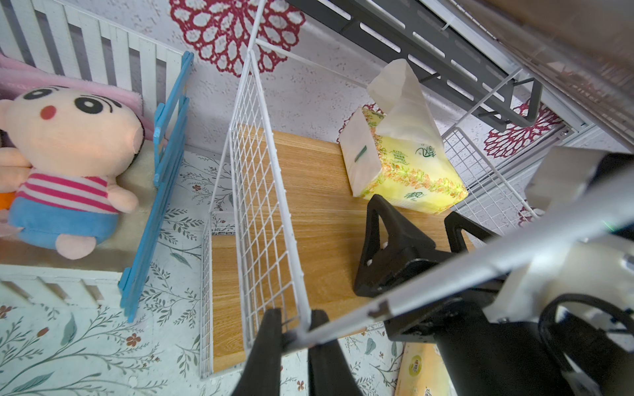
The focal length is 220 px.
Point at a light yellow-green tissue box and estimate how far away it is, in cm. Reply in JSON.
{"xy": [406, 171], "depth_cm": 21.1}
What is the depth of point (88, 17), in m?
0.265
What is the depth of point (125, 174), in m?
0.295
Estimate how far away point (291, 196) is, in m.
0.204
